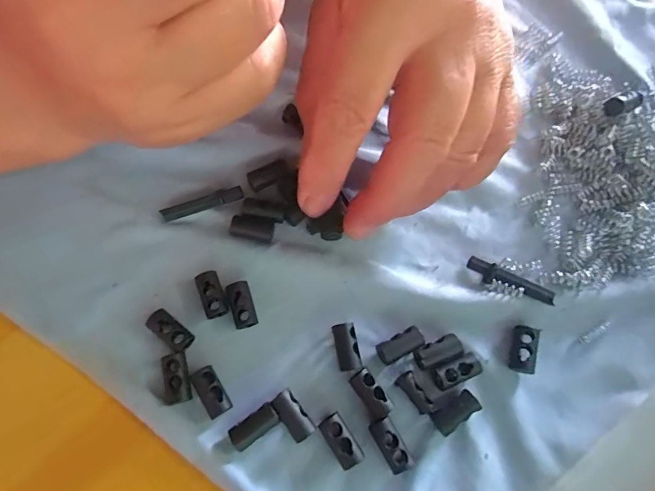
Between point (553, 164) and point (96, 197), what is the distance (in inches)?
8.26

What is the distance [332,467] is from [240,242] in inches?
3.68

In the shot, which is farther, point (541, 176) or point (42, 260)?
point (541, 176)

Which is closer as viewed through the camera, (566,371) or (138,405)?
(138,405)

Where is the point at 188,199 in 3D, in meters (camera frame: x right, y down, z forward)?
(-0.062, -0.020, 0.178)

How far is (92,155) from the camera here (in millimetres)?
181

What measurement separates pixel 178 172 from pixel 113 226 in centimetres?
3.6

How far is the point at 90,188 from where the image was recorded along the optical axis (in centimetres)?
17.6

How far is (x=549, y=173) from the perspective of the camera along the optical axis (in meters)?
0.195

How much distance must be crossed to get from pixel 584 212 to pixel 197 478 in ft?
0.645

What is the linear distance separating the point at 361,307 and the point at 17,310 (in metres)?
0.134

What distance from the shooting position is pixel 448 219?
0.186 m

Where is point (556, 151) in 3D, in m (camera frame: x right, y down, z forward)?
(0.109, -0.045, 0.198)

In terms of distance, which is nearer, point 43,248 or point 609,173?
point 43,248

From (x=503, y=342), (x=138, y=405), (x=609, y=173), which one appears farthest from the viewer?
(x=609, y=173)

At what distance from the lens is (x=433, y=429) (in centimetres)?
15.7

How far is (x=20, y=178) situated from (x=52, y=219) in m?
0.026

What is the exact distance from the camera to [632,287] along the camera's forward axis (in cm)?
17.7

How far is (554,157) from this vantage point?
19.8 cm

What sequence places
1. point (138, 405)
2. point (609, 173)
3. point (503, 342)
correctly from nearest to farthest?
point (138, 405) → point (503, 342) → point (609, 173)

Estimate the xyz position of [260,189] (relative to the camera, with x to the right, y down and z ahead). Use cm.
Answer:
(-3.0, -2.5, 18.1)

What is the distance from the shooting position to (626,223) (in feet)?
0.604

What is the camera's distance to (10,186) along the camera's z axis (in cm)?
17.0
